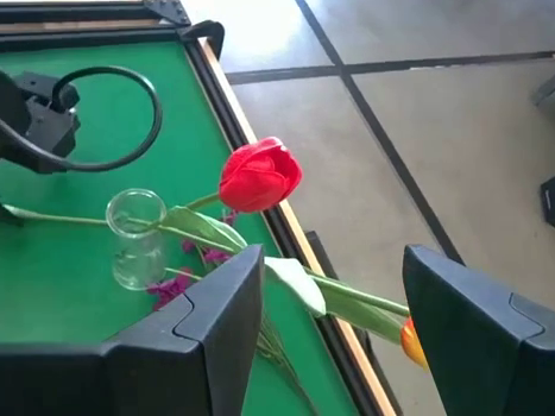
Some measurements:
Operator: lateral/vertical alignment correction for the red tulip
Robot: left: 3.1 cm; up: 0.3 cm
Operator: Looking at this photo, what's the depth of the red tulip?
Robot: 17.7 cm
